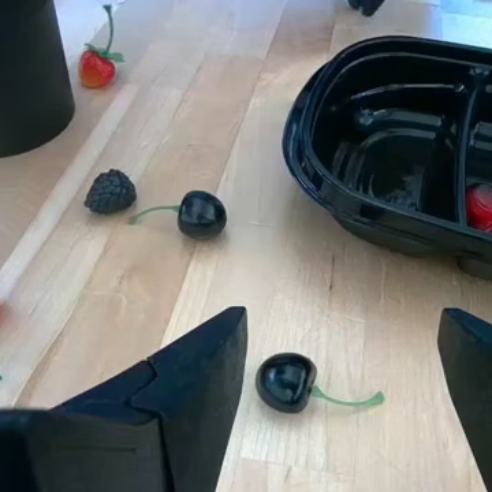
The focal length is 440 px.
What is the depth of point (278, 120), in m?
0.30
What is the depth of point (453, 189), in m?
0.23
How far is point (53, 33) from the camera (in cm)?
24.6
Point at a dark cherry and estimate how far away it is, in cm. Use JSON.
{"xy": [284, 380], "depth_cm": 18.0}
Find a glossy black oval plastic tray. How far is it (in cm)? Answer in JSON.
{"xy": [413, 239], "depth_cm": 20.1}
